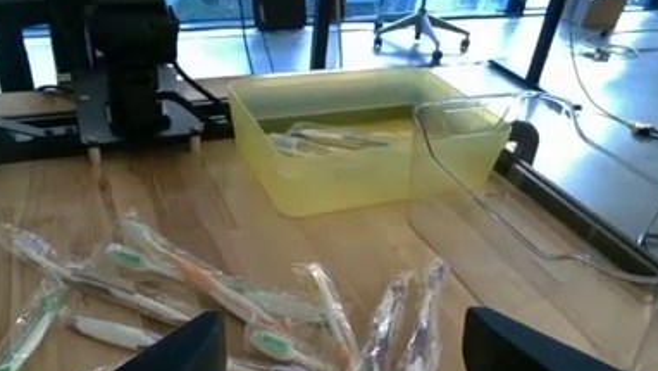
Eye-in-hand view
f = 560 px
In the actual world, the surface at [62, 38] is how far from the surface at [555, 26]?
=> 2960 mm.
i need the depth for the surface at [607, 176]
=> 2388 mm.
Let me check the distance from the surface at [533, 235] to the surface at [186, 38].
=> 3226 mm.
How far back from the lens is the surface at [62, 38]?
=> 885 mm.
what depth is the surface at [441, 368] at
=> 379 mm.
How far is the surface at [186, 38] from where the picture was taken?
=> 3435 mm.
